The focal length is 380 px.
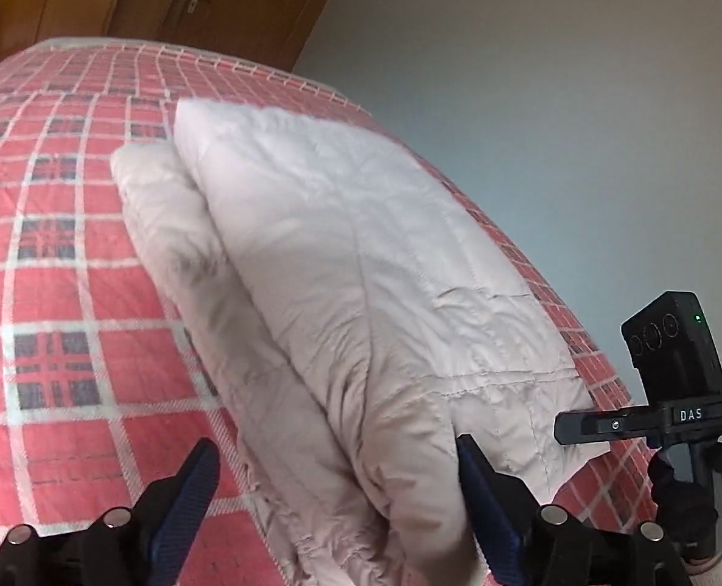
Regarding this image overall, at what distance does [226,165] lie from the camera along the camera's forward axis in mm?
155

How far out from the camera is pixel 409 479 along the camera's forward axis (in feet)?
0.285

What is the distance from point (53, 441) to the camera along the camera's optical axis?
0.104m

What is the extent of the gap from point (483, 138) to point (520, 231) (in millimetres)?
380

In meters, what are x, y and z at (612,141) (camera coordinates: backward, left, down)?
(-0.864, -0.750, -0.477)

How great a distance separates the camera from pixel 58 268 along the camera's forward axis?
0.533 feet

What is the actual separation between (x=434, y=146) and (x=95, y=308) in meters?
1.452

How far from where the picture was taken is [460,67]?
128.3cm

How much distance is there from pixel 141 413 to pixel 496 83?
57.25 inches

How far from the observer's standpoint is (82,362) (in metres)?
0.136

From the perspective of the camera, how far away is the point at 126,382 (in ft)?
0.468

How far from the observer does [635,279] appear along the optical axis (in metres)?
0.842

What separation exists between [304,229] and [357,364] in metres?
0.061

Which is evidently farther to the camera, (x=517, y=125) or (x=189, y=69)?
(x=517, y=125)

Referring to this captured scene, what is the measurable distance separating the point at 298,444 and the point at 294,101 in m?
0.764

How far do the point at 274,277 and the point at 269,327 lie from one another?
1.8 centimetres

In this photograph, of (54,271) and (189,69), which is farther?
(189,69)

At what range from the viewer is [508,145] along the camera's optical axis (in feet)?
3.790

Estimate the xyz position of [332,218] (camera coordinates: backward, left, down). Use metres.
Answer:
(-0.158, 0.012, -0.032)

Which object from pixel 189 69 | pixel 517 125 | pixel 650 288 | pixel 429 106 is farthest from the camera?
pixel 429 106

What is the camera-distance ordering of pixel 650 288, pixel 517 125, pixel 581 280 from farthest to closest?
pixel 517 125 → pixel 581 280 → pixel 650 288

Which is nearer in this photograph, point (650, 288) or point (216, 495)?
point (216, 495)

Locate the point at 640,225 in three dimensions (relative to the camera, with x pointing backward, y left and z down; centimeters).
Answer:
(-82.5, -78.3, -21.8)
